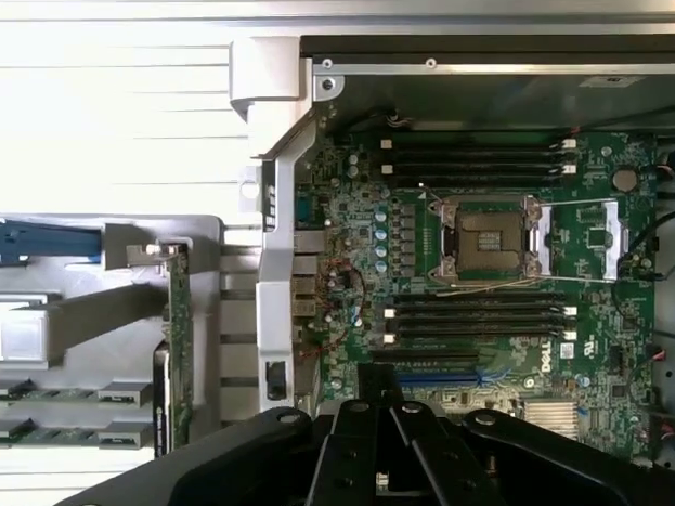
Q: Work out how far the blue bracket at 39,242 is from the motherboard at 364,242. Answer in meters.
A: 0.230 m.
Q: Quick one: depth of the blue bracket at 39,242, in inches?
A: 10.6 in.
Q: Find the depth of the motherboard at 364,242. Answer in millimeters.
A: 358 mm.
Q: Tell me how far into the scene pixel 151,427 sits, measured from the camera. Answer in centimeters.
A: 36.8 cm.
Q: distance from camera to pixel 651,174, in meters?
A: 0.355 m.
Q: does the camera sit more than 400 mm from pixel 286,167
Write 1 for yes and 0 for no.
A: 0
